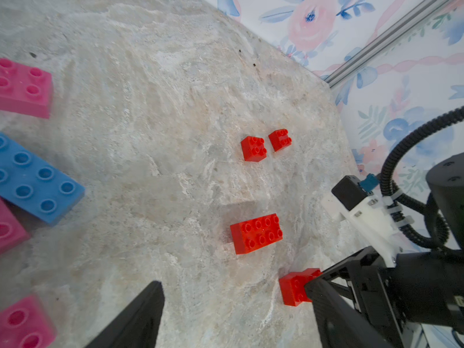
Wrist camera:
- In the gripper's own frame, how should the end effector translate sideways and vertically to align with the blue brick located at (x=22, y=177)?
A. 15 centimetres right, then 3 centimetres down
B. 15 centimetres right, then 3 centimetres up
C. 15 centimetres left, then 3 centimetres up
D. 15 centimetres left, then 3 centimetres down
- C
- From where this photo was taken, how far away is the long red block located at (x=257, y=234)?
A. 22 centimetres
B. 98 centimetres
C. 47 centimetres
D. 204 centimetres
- A
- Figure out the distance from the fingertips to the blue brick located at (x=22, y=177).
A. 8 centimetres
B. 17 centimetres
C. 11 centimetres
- B
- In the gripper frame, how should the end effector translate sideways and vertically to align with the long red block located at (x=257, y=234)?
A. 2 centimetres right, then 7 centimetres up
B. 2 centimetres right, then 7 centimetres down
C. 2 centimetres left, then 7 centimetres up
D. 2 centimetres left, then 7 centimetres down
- B
